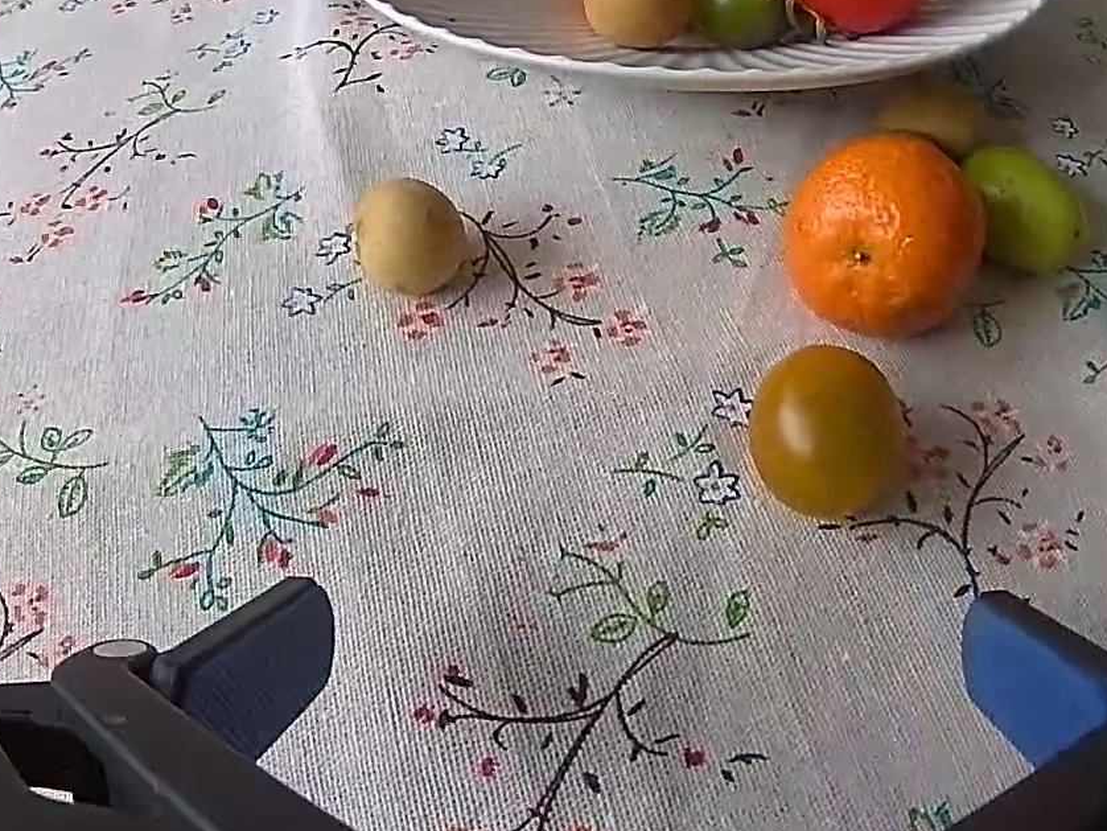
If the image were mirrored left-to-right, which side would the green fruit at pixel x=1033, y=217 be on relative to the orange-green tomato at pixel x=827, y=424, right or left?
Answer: left
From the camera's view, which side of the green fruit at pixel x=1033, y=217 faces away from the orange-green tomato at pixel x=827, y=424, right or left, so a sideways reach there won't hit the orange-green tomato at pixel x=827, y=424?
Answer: right
